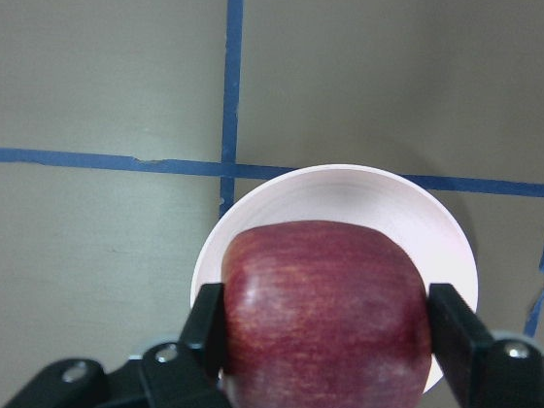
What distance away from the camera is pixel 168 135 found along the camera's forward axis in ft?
1.00

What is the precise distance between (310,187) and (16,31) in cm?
20.9

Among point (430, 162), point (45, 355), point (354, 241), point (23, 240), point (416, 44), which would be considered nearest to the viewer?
point (354, 241)

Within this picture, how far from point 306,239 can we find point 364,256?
20 millimetres

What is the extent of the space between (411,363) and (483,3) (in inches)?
9.63

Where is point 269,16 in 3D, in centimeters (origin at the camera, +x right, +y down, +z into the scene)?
(-0.2, -11.8, 28.3)

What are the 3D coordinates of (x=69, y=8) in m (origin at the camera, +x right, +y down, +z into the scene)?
(-0.125, -0.121, 0.284)

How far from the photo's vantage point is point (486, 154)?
0.31m

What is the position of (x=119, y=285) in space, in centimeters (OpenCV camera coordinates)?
(-11.0, 5.9, 33.8)

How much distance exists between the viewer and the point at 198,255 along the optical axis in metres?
0.30

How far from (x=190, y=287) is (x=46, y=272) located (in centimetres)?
10.4

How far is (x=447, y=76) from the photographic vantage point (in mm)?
292

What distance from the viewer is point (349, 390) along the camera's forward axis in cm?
12.8

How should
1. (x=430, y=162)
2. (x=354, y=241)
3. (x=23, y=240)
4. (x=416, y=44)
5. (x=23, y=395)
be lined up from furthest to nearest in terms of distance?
1. (x=23, y=240)
2. (x=430, y=162)
3. (x=416, y=44)
4. (x=354, y=241)
5. (x=23, y=395)

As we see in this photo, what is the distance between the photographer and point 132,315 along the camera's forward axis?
13.58 inches

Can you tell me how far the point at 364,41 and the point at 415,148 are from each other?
79mm

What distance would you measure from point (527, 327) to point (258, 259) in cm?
29.6

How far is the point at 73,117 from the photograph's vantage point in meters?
0.30

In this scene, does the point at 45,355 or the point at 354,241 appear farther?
the point at 45,355

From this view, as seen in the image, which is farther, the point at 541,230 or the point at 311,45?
the point at 541,230

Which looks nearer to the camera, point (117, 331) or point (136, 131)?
point (136, 131)

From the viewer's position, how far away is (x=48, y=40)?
29.0cm

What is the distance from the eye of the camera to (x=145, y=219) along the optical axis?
32.3 centimetres
